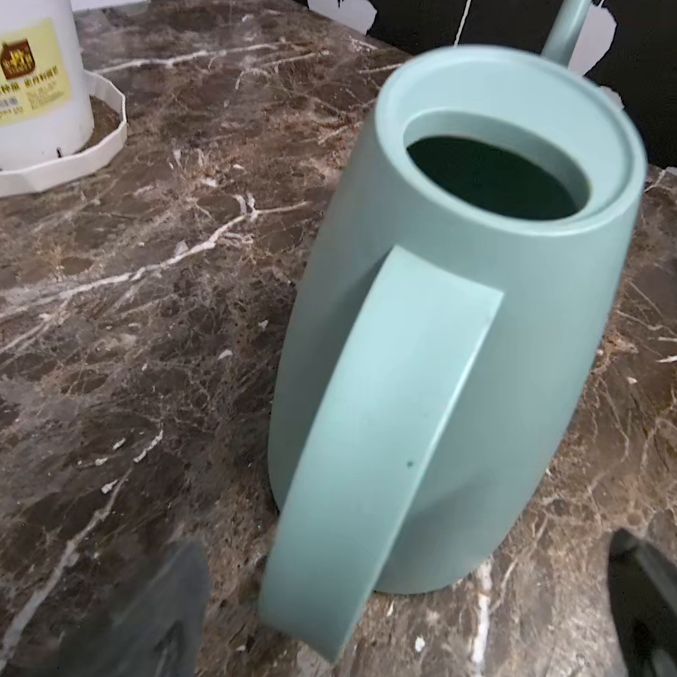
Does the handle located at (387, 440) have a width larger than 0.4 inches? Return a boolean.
true
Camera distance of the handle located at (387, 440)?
94 millimeters
